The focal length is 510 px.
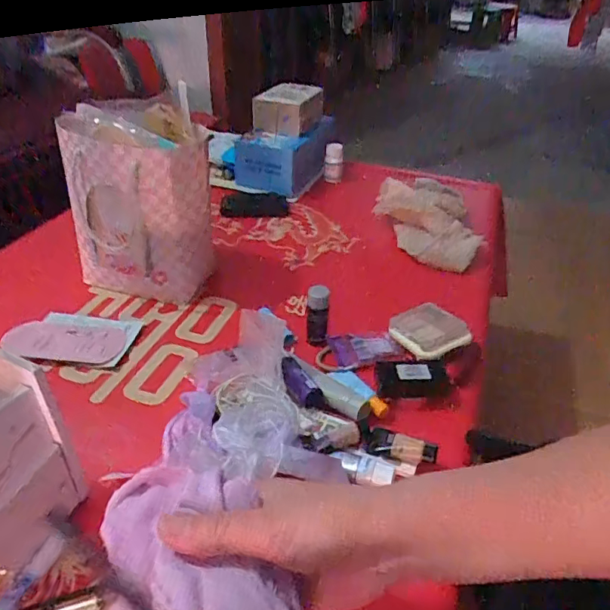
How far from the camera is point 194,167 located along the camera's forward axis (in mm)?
547

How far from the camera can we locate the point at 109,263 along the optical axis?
1.979 feet

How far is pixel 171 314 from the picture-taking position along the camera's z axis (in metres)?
0.600

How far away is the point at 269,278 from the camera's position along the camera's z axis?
0.738 meters

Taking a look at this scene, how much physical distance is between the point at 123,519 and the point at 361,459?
20.4 cm

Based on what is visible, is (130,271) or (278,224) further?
(278,224)

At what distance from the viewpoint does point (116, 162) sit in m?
0.517

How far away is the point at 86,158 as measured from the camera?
53.0 centimetres

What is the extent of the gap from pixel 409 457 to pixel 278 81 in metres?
0.679

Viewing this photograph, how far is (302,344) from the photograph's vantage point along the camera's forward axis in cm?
57.2

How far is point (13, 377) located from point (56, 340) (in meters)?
0.221

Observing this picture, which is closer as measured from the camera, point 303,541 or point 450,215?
point 303,541

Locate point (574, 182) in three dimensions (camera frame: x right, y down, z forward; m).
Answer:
(0.279, -0.127, 0.523)

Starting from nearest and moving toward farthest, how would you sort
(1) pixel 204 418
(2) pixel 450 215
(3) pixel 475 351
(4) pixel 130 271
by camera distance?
(1) pixel 204 418 < (3) pixel 475 351 < (4) pixel 130 271 < (2) pixel 450 215

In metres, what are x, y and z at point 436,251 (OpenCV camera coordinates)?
(0.179, -0.073, 0.688)

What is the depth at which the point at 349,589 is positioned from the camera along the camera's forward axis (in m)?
0.268

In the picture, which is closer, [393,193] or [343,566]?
[343,566]

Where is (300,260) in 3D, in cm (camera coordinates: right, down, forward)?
(-0.6, -6.2, 70.0)

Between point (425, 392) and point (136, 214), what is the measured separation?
35.5 centimetres

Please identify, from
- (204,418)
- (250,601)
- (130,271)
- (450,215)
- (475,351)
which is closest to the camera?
(250,601)

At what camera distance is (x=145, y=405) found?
0.495m

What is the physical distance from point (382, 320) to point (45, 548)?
493 millimetres

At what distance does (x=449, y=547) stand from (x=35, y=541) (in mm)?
282
